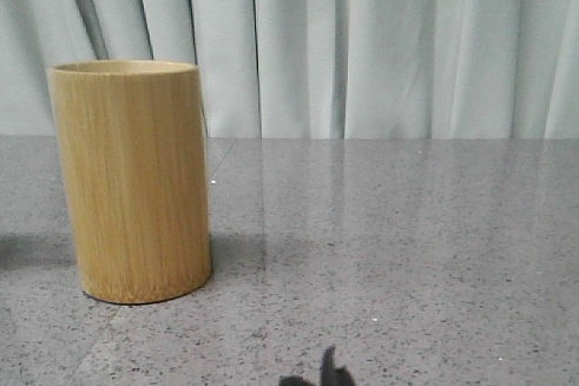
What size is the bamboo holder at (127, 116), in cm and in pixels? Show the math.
Physical size ≈ 14.8 cm
Edge pixels: (122, 61), (141, 303)
Apparent size = √((141 − 122)² + (303 − 61)²) = 243 px
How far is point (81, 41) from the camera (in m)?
0.702
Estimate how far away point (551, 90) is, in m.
0.722
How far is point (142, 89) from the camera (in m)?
0.297
